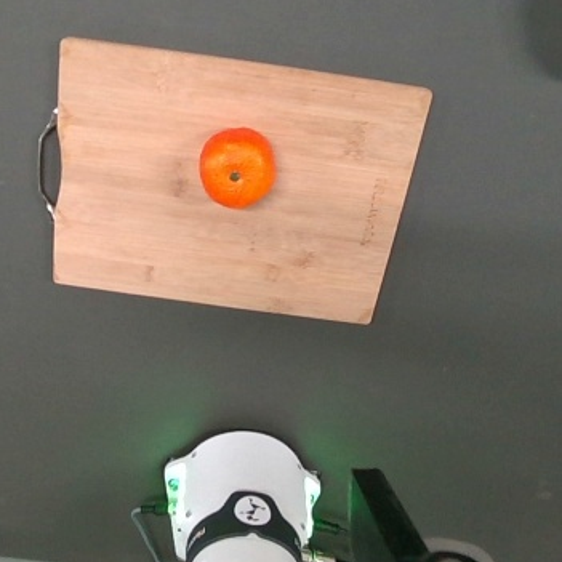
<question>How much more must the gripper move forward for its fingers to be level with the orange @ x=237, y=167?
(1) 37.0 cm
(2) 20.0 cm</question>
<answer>1</answer>
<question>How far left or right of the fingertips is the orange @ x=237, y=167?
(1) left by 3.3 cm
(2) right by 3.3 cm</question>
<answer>2</answer>
